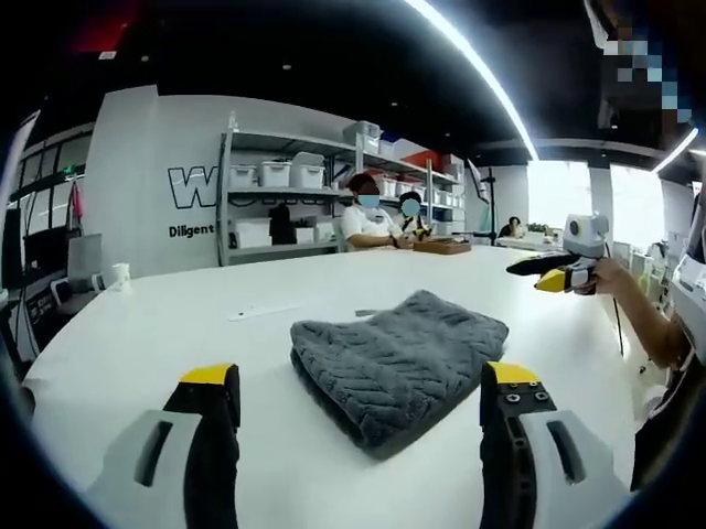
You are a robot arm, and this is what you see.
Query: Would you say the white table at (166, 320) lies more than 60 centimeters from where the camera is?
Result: no
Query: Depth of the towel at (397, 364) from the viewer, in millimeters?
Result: 206 millimeters
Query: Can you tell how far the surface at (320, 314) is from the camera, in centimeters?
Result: 41.8 centimeters
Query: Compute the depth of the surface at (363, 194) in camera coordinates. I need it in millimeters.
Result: 1807 millimeters
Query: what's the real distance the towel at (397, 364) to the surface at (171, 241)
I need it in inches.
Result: 106.4 inches
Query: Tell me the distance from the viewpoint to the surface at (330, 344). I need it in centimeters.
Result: 24.5 centimeters
